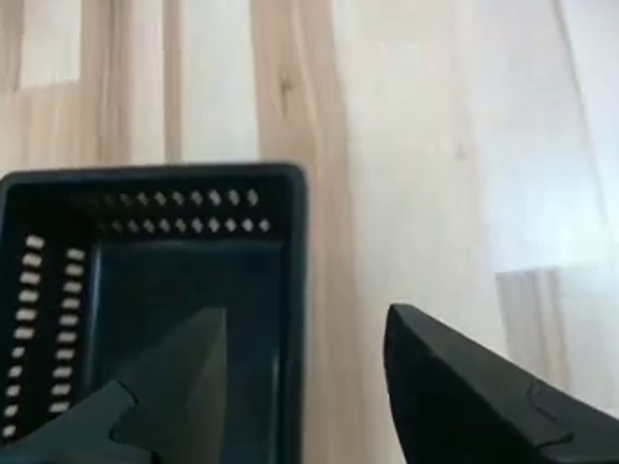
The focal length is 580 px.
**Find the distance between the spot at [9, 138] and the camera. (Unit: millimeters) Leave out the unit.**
278

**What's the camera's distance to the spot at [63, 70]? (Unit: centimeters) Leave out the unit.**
28.3

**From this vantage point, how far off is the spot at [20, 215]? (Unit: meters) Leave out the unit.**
0.209

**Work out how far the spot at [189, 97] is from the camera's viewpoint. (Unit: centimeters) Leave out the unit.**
27.1

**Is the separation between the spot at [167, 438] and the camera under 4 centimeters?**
Nope

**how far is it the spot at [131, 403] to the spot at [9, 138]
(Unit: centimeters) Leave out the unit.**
25.7

